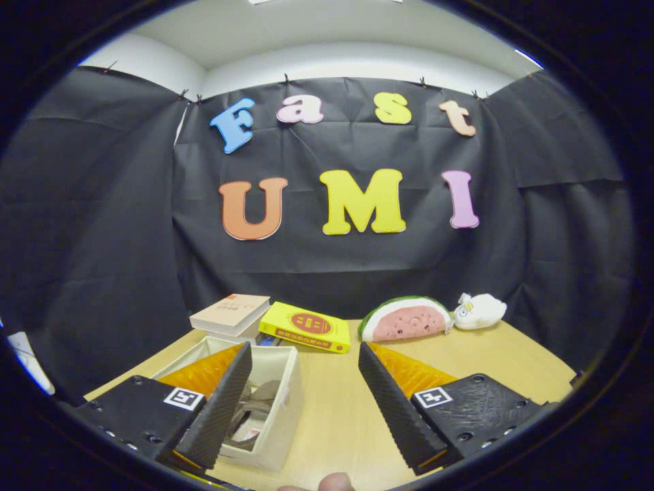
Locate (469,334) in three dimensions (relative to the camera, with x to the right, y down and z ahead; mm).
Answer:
(481, 333, 556)

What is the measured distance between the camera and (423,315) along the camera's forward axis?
59.2cm

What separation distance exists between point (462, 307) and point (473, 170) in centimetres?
75.5

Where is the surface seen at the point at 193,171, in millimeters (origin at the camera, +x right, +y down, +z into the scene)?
(-651, -427, 883)

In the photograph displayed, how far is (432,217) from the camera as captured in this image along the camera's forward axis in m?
0.89

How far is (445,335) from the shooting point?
58.3cm

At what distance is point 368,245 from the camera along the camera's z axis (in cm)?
91.7

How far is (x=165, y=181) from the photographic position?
81.7 centimetres

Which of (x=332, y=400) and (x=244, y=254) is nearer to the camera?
(x=332, y=400)

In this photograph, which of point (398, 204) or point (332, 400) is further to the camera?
point (398, 204)

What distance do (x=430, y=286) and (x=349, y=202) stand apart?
56.6 centimetres

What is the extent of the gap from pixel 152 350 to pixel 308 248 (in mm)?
961

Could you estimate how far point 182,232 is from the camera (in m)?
0.90

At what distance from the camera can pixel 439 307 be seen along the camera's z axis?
1.988ft

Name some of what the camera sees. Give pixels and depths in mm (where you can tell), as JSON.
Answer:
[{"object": "watermelon slice toy", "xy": [408, 319], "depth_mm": 592}, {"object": "yellow book", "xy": [305, 327], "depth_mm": 583}, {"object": "white storage box", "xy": [285, 408]}, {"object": "small white soft toy", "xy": [479, 311], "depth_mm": 566}, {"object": "pale book", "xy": [229, 313], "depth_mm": 614}]

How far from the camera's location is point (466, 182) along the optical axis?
0.87 metres

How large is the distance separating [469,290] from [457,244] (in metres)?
0.28
